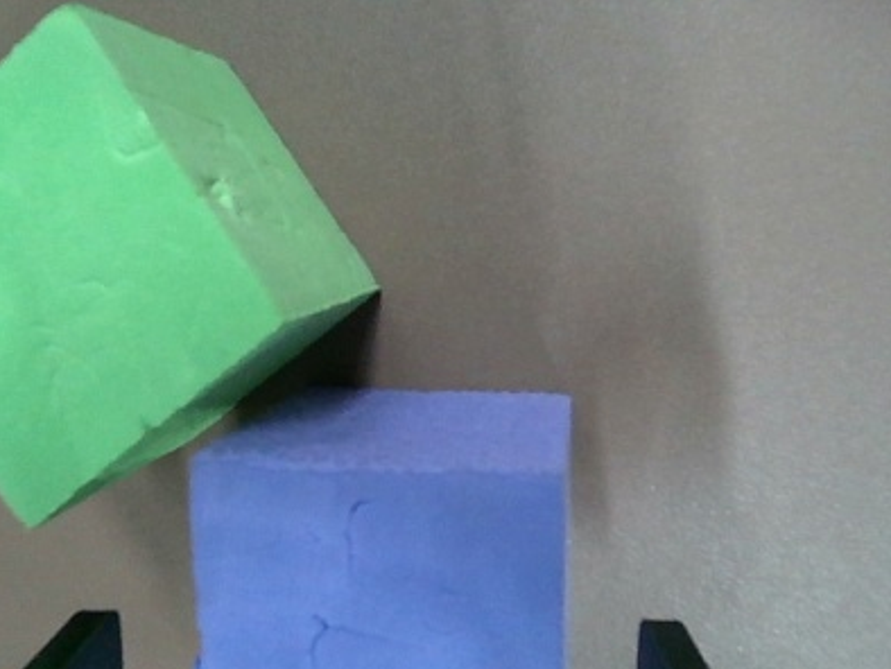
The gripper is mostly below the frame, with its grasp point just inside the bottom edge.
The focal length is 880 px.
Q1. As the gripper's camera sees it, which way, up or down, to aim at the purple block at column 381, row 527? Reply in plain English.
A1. I'd say up.

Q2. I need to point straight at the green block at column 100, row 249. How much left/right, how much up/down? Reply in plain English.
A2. Shift it 41 mm to the left and 77 mm up.

